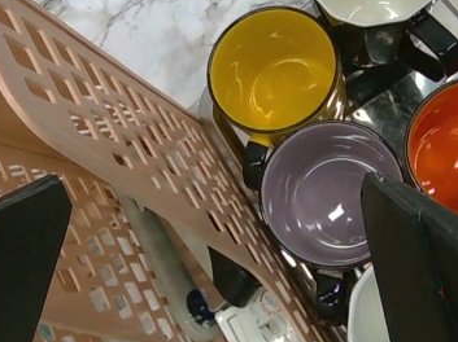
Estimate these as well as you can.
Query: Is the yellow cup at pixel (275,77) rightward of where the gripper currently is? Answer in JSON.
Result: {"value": true}
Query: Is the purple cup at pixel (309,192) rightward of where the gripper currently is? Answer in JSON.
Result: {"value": true}
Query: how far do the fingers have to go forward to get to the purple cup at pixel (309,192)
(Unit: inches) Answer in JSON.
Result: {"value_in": 4.8}
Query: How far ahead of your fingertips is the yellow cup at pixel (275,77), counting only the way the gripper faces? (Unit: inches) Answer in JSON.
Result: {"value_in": 8.2}
